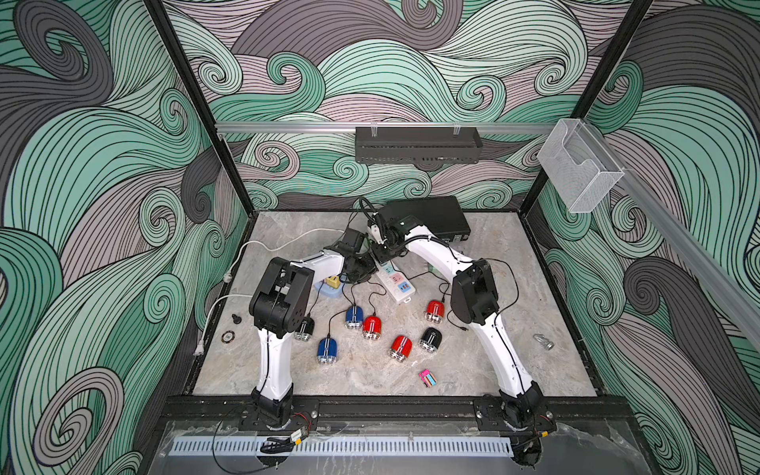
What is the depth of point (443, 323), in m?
0.910
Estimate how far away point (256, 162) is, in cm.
109.9
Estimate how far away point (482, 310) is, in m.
0.634
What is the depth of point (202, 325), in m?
0.937
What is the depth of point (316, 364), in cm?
83.2
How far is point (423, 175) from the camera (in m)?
1.158
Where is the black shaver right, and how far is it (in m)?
(431, 339), 0.852 m
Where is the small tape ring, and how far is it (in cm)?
(228, 337), 88.6 cm
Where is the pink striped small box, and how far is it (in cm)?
(429, 380), 77.7 cm
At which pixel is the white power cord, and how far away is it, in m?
(227, 277), 1.060 m
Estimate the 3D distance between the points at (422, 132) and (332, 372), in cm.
80.1
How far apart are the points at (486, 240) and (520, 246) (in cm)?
12.7
